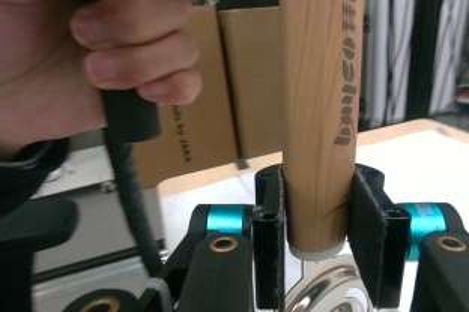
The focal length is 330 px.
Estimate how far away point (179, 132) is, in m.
1.84
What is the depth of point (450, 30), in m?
2.34
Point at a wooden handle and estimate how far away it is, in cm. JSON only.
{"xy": [320, 21], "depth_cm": 8.5}
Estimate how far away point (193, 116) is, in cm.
182.2
